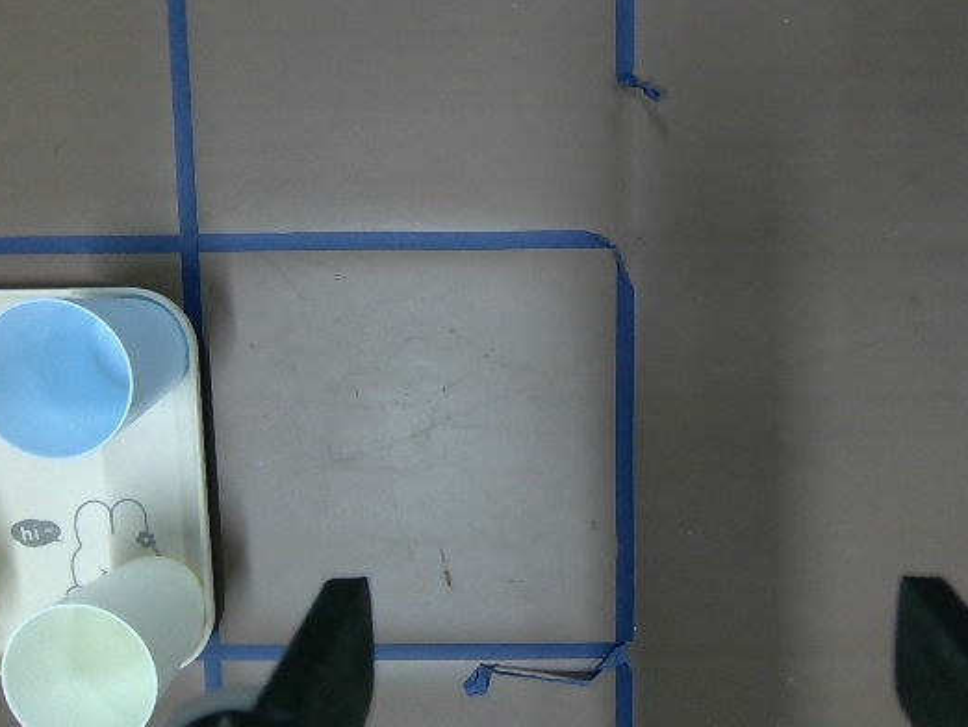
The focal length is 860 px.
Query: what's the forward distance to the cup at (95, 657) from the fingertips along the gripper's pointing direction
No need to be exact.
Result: 29 centimeters
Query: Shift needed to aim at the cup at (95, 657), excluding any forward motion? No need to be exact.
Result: left 28 centimeters, then down 18 centimeters
